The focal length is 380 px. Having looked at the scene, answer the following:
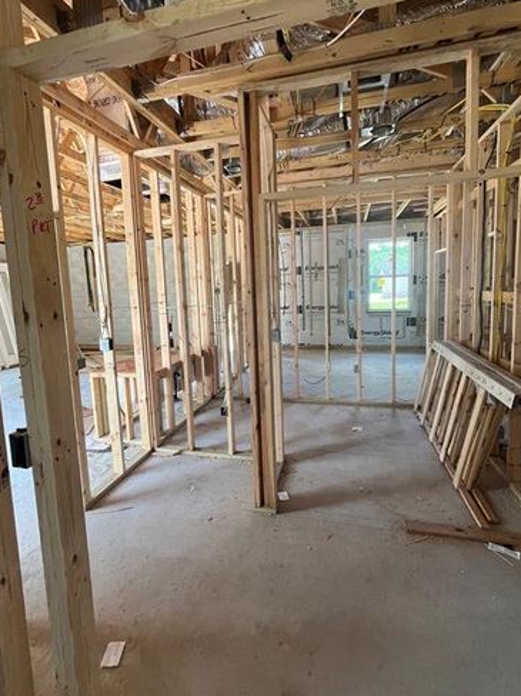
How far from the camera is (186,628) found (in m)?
1.74

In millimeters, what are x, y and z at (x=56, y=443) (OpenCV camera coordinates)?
(-538, 250, 1012)

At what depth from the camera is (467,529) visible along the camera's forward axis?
231 centimetres

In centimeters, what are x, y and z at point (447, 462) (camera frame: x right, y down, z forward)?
(145, 88, 304)

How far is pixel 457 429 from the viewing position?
3020mm

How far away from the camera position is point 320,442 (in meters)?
3.63

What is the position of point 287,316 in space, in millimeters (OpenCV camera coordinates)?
(562, -669, 7998)

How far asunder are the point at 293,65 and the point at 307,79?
0.40 ft

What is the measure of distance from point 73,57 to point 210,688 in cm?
206

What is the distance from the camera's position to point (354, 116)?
2203 mm

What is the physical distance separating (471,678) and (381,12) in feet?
9.94

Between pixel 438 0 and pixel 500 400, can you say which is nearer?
pixel 438 0

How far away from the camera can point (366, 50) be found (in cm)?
197

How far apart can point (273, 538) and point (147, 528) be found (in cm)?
80

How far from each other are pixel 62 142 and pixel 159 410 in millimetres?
2918

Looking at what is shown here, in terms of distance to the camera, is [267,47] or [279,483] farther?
[279,483]

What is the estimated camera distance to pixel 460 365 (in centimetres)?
311

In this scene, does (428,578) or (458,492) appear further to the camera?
(458,492)

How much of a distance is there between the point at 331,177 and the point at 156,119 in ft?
7.97

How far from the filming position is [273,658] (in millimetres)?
1590

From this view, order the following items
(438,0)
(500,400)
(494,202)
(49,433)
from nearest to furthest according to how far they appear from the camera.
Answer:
(49,433) → (438,0) → (500,400) → (494,202)

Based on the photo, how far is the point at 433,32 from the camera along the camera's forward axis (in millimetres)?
1859

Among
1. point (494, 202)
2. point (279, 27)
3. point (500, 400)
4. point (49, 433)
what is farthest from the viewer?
point (494, 202)
